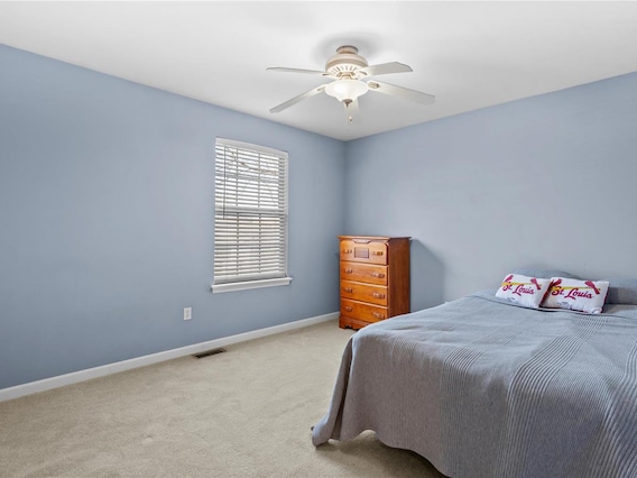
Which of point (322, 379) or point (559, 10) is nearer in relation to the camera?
point (559, 10)

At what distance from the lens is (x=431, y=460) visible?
5.49ft

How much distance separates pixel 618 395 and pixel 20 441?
2989 mm

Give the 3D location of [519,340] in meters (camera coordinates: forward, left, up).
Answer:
(1.92, -1.10, -0.55)

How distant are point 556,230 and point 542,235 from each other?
13 centimetres

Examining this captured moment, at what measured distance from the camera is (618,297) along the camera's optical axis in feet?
8.85

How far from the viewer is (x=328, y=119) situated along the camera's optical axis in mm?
4206

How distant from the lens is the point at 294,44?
99.5 inches

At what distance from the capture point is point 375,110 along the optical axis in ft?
12.8

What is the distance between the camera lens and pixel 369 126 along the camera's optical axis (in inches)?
176

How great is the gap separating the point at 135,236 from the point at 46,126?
1.05 metres

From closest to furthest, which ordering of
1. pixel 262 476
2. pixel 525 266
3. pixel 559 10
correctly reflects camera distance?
pixel 262 476 < pixel 559 10 < pixel 525 266

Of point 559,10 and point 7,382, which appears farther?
point 7,382

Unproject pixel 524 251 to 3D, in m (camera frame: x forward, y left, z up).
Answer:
(3.54, -2.07, -0.13)

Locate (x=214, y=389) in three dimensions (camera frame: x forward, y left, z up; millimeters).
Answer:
(2764, 794, -1158)

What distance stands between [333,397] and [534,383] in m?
1.05

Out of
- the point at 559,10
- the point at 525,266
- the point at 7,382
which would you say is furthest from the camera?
the point at 525,266

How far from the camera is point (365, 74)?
8.05 feet

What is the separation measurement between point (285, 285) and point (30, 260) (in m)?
2.48

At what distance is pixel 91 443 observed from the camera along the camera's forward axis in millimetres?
2077

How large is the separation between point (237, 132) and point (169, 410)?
9.18 feet

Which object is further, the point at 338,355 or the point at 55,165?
the point at 338,355

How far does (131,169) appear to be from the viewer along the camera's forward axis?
3232 millimetres
